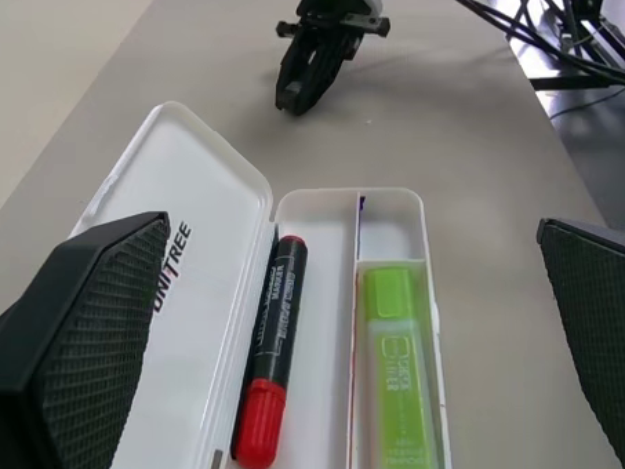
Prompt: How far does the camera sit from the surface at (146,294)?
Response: Approximately 9.2 cm.

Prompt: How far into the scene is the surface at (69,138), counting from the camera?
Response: Roughly 44.2 cm.

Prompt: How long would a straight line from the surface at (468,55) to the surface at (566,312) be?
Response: That's roughly 43.4 cm.

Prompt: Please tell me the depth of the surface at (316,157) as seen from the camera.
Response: 38.3 cm or so.

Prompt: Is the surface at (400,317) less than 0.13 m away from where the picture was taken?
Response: no

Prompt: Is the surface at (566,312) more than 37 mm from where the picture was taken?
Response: yes

